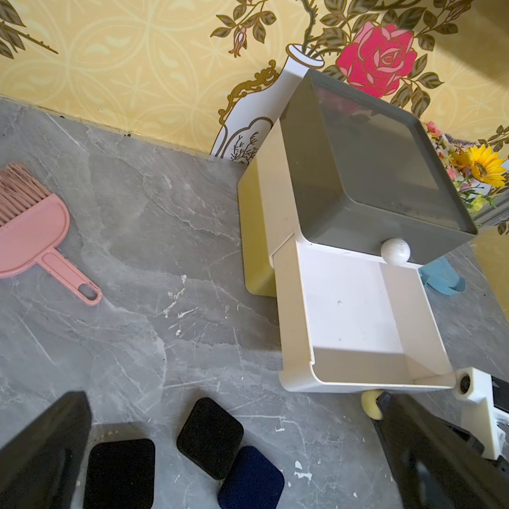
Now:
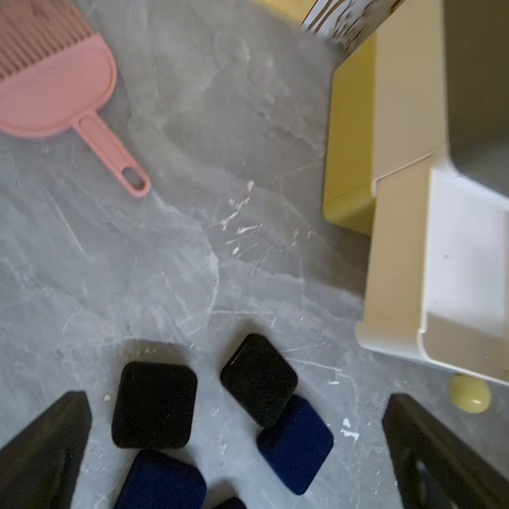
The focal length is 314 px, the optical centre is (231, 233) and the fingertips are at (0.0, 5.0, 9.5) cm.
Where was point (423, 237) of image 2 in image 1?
[298, 290]
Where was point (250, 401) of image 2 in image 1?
[202, 456]
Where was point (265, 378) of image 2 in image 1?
[213, 433]
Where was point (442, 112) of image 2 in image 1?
[294, 204]
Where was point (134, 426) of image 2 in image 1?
[102, 499]
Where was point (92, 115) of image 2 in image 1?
[52, 250]
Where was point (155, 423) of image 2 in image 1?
[120, 493]
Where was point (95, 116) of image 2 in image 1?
[54, 251]
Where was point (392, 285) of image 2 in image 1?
[293, 332]
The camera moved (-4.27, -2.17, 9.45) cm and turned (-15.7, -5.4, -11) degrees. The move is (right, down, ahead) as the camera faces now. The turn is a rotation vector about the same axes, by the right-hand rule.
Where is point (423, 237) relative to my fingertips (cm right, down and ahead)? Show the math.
Match in image 1: (298, 290)
Lens distortion: small
Without the rotation = (298, 290) rotated by (15.7, 5.4, 11) degrees = (324, 219)
Disparity in x = 324 - 423 = -99 px
Pixels from centre = 324 - 231 = 93 px
Depth = (focal length · move right - pixels from centre · move ahead) / disparity = (314 · (-4.27) - 93 · 9.45) / (-99) = (-1340.78 - 878.85) / (-99) = -2219.63 / (-99) = 22.4 cm
Right of the camera = (x - centre x) · depth / focal length = (423 - 231) · 22.4 / 314 = 13.7 cm
Down from the camera = (y - centre y) · depth / focal length = (237 - 233) · 22.4 / 314 = 0.3 cm
Offset = (right, down, depth) - fingertips = (13.7, 0.3, 22.4) - (0.0, 5.0, 9.5) = (13.7, -4.7, 12.9) cm
Would the fingertips close on that exact spot? no
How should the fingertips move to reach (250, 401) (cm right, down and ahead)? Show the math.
Match in image 1: (202, 456)
Lens distortion: small
Without the rotation = (202, 456) rotated by (15.7, 5.4, 11) degrees = (205, 339)
Disparity in y = 339 - 401 = -62 px
Pixels from centre = 339 - 233 = 106 px
Depth = (focal length · move down - pixels from centre · move ahead) / disparity = (314 · (-2.17) - 106 · 9.45) / (-62) = (-681.38 - 1001.7) / (-62) = -1683.08 / (-62) = 27.1 cm
Right of the camera ≈ 1.7 cm
Down from the camera ≈ 13.6 cm
Offset = (right, down, depth) - fingertips = (1.7, 13.6, 27.1) - (0.0, 5.0, 9.5) = (1.7, 8.6, 17.6) cm
Would the fingertips close on that exact spot? no
